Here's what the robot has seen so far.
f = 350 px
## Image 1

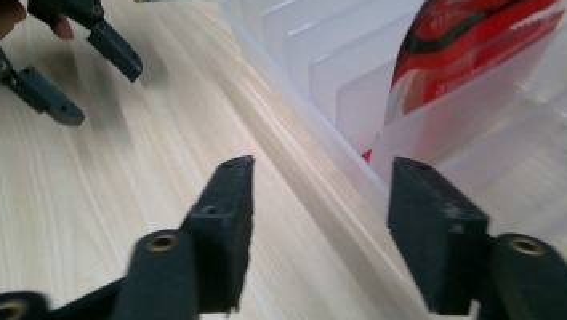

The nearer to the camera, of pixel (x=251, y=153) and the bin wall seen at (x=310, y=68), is the bin wall seen at (x=310, y=68).
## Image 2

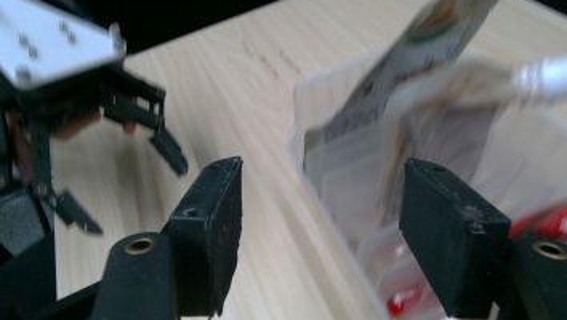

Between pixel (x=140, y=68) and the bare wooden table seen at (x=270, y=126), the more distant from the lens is pixel (x=140, y=68).
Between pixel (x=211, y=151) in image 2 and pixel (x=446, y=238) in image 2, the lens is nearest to pixel (x=446, y=238) in image 2.
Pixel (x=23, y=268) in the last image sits 328 millimeters from the camera.
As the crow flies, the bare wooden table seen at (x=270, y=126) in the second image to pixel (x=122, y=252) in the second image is 304 millimeters.
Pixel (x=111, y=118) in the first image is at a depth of 256 millimeters.
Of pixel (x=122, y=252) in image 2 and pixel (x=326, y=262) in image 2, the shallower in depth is pixel (x=122, y=252) in image 2.
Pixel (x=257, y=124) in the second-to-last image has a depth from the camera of 231 millimeters.
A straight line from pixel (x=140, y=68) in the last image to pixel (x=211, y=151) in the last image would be 194 millimeters long.
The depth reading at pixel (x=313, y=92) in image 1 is 174 millimeters.
